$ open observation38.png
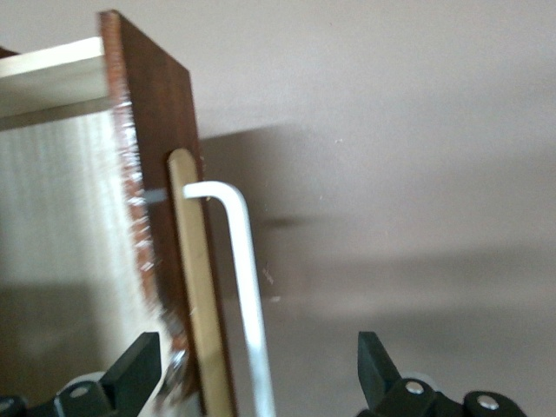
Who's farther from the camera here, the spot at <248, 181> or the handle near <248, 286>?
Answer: the spot at <248, 181>
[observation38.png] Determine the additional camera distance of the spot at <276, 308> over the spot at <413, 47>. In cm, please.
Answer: approx. 4.6cm
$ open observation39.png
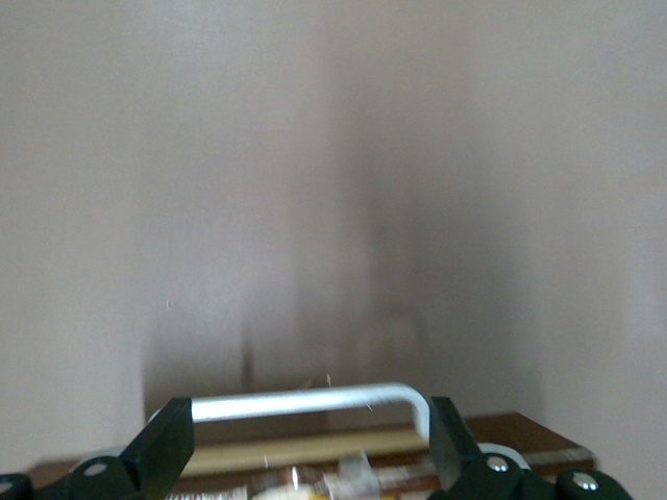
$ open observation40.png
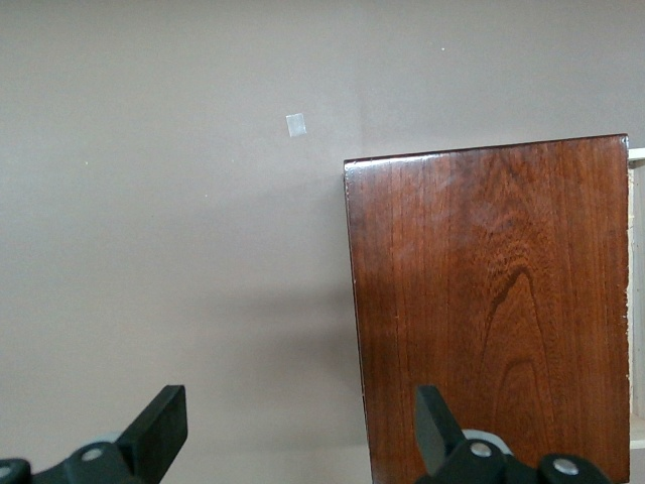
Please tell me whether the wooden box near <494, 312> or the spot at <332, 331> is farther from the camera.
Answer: the spot at <332, 331>
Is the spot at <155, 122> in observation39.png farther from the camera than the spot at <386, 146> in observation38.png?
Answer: yes
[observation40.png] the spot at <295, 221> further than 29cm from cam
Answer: yes
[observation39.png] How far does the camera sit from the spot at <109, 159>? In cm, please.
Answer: approx. 38.1cm
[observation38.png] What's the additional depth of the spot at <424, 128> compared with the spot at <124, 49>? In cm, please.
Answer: approx. 15.3cm
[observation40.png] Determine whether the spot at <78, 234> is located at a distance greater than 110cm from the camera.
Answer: no
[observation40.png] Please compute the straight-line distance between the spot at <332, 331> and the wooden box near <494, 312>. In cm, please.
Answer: approx. 28.0cm
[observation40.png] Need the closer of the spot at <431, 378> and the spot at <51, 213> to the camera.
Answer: the spot at <431, 378>
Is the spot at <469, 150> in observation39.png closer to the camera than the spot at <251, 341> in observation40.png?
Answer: yes
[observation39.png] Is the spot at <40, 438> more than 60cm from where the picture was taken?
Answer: no
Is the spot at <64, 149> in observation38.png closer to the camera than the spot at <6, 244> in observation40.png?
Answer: yes
